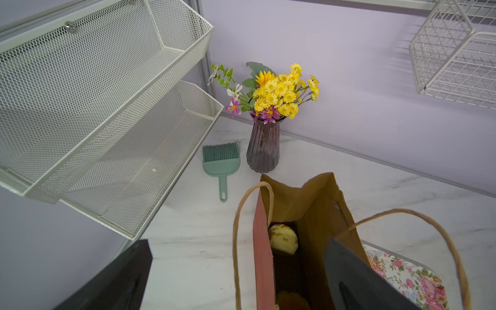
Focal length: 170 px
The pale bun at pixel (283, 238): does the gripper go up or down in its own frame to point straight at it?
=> down
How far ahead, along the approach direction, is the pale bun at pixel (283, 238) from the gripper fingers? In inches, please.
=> 7 in
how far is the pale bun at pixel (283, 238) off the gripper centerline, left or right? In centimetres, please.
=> 8 cm to the right
